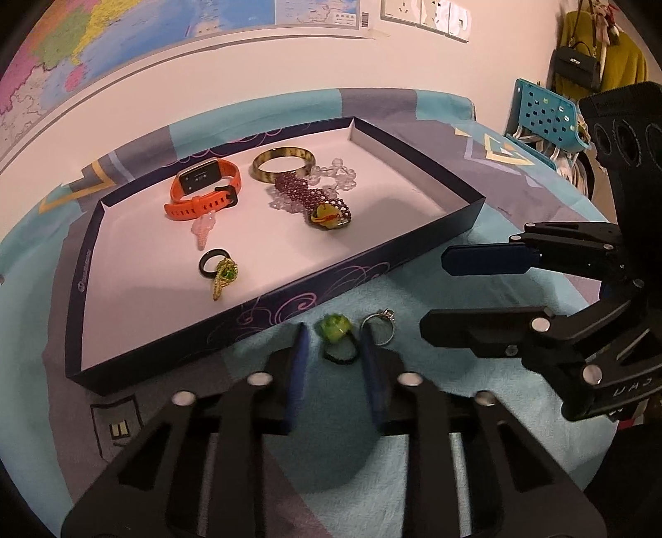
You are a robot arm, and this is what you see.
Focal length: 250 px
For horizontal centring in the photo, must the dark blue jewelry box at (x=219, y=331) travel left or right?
right
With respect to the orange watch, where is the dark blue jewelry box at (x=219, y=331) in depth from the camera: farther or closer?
closer
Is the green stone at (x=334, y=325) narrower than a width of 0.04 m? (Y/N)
Y
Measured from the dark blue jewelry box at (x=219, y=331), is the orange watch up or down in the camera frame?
up
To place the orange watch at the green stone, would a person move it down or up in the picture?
down
